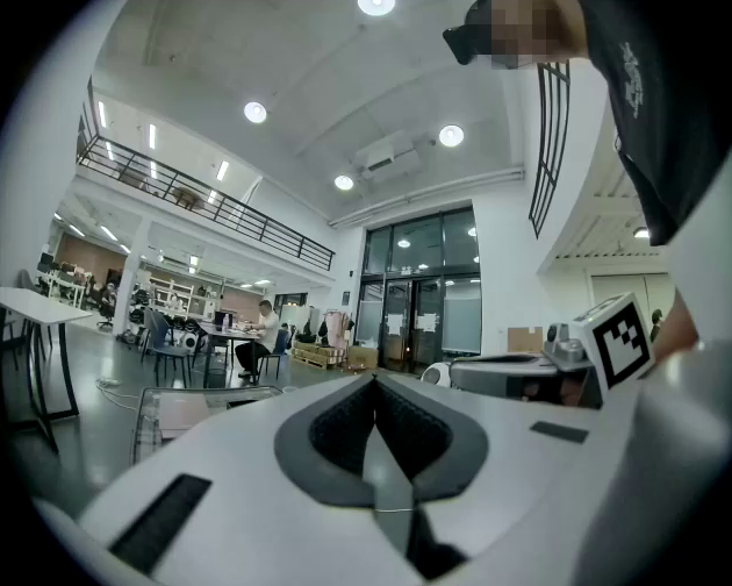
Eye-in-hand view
**whats closer to the camera the spot at pixel (363, 290) or the spot at pixel (432, 301)**
the spot at pixel (432, 301)

**Depth reading at the spot at pixel (401, 299)? Round it. Spell it out.**
four hundred sixty-seven centimetres

**Next: the spot at pixel (263, 197) or the spot at pixel (339, 130), which is closer to the camera?**
the spot at pixel (339, 130)

**How far is the spot at pixel (436, 234) from where the picture was taken? Round it. Spell it out.**
four hundred fifty-seven centimetres

